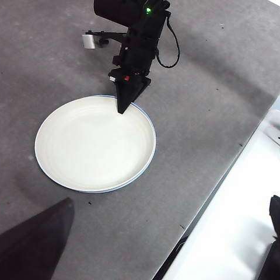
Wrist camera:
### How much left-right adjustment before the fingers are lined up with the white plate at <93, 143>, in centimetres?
left 15.2 cm

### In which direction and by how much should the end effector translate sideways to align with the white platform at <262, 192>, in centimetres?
right 17.0 cm

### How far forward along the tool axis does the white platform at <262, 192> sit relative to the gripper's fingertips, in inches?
13.3 in

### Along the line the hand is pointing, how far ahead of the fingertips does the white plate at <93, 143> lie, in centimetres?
36.3 cm

